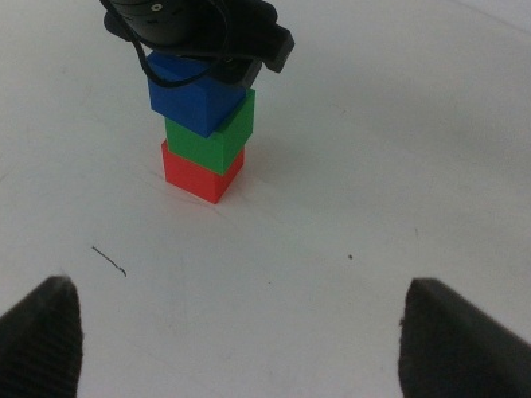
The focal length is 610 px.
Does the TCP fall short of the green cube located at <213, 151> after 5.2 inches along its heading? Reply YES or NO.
YES.
